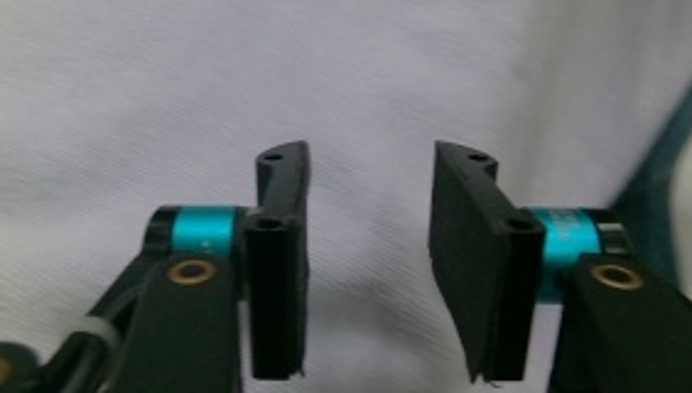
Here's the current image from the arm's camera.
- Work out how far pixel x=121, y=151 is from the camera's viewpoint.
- 0.162 meters
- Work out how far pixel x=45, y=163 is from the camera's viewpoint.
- 0.153 meters
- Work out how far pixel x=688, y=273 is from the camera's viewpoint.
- 0.219 meters
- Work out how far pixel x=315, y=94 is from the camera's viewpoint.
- 0.166 meters
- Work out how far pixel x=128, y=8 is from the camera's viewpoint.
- 0.188 meters
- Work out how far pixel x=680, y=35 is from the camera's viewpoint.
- 0.294 meters
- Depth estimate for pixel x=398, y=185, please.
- 0.145 meters
